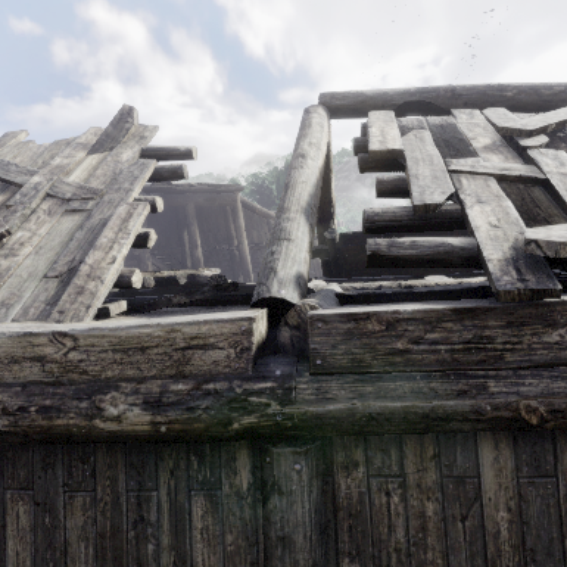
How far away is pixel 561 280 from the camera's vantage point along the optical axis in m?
4.95

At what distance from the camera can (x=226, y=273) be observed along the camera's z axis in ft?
79.8

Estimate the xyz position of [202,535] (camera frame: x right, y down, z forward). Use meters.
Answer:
(-0.56, 1.75, 3.27)

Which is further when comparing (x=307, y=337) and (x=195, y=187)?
(x=195, y=187)

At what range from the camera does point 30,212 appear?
6.14m

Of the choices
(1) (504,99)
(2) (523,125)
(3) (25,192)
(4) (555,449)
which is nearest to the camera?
(4) (555,449)

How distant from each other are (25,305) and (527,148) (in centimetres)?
539

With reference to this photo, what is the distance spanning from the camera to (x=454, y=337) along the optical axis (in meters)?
2.99

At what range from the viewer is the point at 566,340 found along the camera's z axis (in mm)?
2877

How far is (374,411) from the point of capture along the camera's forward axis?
3.01 metres

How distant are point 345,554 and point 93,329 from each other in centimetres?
232

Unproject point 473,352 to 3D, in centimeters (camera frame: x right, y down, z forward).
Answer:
(122, 44, 296)

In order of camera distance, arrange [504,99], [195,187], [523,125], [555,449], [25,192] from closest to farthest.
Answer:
[555,449]
[523,125]
[25,192]
[504,99]
[195,187]

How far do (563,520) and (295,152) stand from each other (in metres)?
4.93

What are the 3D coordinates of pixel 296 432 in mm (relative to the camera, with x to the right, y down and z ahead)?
(92, 992, 3123)

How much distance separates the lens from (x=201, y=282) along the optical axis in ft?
32.0

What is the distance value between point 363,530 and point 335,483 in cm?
35

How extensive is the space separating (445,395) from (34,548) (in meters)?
3.14

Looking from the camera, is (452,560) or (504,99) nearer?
(452,560)

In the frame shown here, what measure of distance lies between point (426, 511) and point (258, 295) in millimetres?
1933

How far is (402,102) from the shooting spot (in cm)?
745

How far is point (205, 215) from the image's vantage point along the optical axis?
24027 mm

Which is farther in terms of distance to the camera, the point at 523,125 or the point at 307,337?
the point at 523,125
